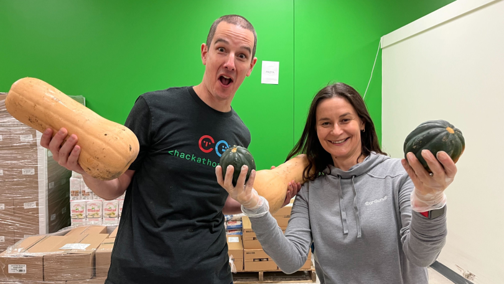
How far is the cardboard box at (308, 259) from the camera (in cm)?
325.0
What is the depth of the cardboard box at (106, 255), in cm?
262.7
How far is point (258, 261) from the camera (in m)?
3.271
